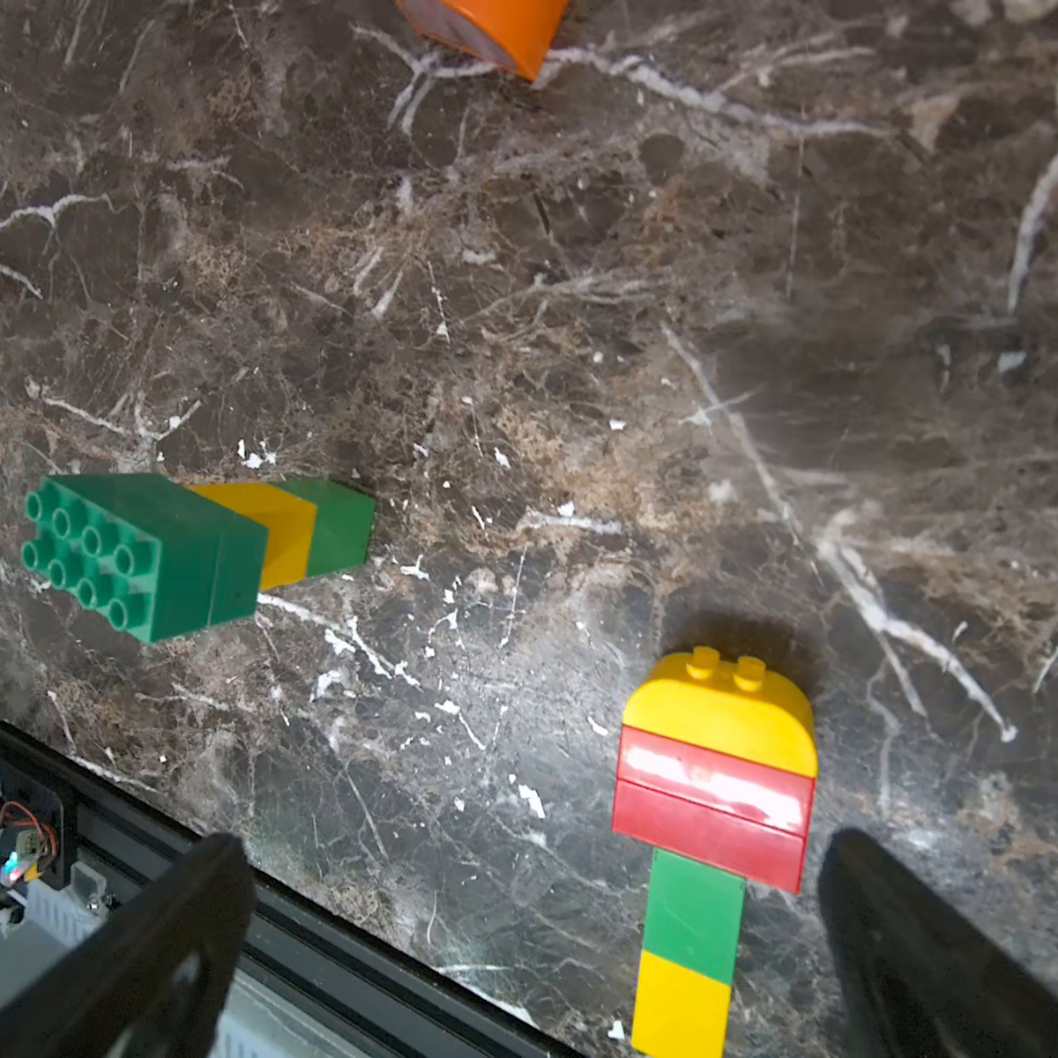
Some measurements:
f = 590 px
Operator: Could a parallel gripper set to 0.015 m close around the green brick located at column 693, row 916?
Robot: no
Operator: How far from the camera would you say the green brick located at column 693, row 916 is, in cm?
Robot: Around 20.7 cm.
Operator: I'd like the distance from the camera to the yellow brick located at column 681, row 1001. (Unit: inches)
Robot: I'd estimate 8.3 in.
